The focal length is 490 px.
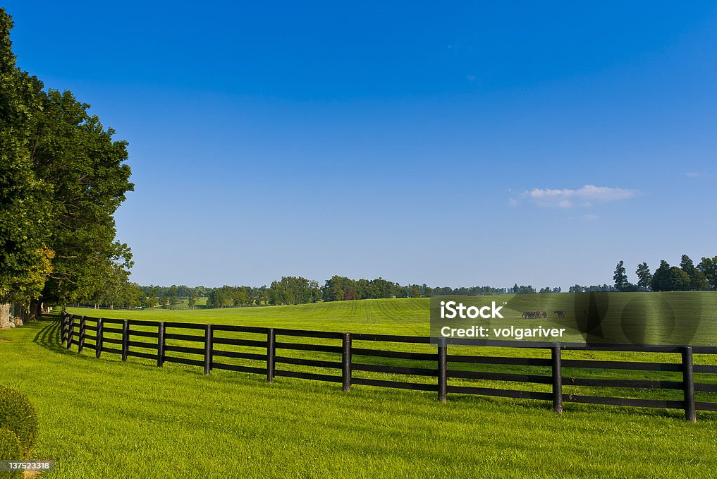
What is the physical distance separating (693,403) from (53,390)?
14.1 m

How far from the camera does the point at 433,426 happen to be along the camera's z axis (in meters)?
8.84

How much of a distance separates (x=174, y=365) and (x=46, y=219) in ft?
41.2

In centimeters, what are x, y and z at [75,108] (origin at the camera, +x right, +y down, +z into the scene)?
(-1971, -909, 3439)

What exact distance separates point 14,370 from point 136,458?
11.3 m

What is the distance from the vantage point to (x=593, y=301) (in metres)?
64.1

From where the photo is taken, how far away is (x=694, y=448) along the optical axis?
24.9 feet

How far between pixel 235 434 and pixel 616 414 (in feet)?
24.2

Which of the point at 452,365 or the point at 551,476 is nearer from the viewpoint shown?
the point at 551,476

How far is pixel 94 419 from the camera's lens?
924cm

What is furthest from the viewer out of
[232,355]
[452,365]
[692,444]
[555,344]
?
[452,365]

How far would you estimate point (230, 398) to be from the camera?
1117 cm

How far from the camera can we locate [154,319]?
218ft

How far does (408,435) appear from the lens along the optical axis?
8255 millimetres

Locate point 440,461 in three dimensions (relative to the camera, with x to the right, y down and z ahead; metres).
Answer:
(1.16, 3.14, 6.99)

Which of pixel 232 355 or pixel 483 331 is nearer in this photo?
pixel 232 355

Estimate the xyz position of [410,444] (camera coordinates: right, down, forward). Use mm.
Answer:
(822, 3227, 7740)

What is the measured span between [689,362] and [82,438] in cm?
1089

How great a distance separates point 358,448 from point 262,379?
6.93 m

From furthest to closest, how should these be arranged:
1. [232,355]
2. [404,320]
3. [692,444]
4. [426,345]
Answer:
1. [404,320]
2. [426,345]
3. [232,355]
4. [692,444]

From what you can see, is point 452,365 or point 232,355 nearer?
point 232,355

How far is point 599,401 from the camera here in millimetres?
9957

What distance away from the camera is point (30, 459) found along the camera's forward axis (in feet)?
22.0
